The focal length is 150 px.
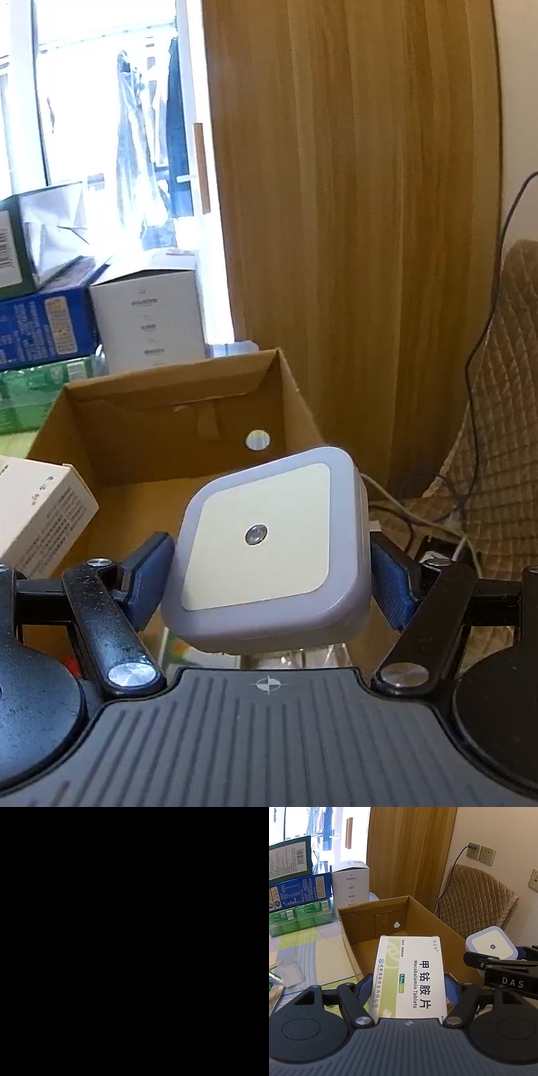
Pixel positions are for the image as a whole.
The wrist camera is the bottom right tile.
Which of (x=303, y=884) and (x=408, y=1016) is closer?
(x=408, y=1016)

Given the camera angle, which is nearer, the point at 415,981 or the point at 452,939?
the point at 415,981

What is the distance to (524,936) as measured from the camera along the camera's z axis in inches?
21.29

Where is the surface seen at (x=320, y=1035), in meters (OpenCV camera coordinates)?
(-0.033, 0.037, 0.047)

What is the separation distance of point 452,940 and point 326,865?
490mm

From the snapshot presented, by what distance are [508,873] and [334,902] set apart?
2.373 ft

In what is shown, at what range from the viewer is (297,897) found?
38.6cm

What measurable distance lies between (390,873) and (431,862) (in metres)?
0.26

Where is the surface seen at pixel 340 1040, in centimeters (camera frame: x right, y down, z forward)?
(-2.4, 3.8, 4.6)

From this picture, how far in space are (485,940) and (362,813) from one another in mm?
759

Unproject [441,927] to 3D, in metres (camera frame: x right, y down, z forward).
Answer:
(0.088, -0.032, 0.350)

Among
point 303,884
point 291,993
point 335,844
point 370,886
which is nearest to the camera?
point 291,993

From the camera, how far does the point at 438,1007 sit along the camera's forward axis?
121mm

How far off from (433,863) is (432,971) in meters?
0.81

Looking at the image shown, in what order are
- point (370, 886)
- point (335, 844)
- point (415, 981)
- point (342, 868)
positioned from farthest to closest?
point (335, 844) > point (370, 886) > point (342, 868) > point (415, 981)

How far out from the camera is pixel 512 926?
58.8cm

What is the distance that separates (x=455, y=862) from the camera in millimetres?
736

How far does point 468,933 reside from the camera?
739mm

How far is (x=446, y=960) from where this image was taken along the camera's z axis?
1.210ft

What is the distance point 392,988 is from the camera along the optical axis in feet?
0.44

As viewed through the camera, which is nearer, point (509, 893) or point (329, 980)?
point (329, 980)

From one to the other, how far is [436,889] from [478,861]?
34.2 cm

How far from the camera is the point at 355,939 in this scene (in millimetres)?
426
